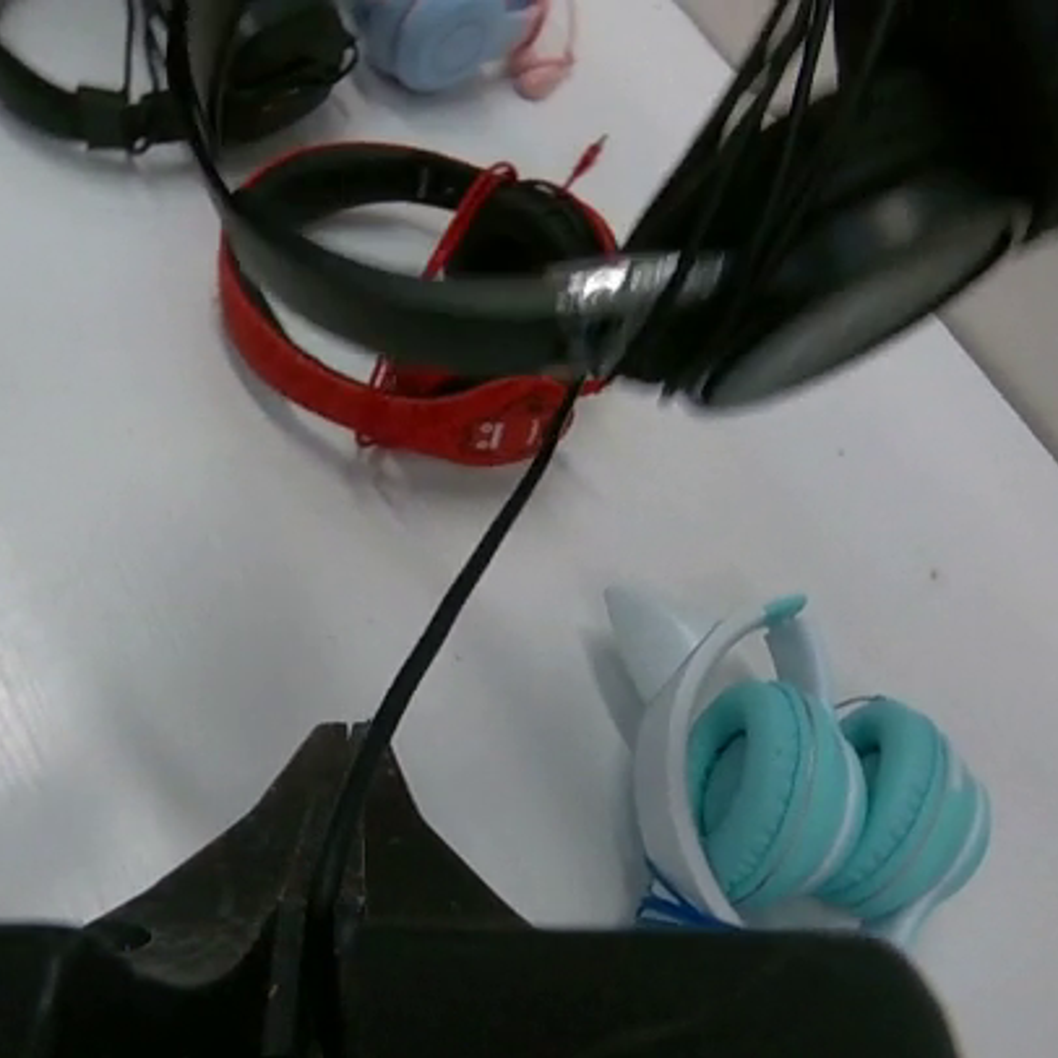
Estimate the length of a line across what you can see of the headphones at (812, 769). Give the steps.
Actual size ≈ 12.8 cm
Edge pixels: (637, 762), (971, 776)
Size in the image = √((971 - 637)² + (776 - 762)²) = 334 px
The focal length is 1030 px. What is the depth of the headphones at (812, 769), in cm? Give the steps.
Distance from the camera = focal length × actual size / size in the image = 1030 × 12.8 / 334 = 39.5 cm
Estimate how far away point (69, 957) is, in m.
0.03
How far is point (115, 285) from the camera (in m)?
0.47
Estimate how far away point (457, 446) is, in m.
0.44
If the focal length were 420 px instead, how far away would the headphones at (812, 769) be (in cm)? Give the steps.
Distance from the camera = focal length × actual size / size in the image = 420 × 12.8 / 334 = 16.1 cm
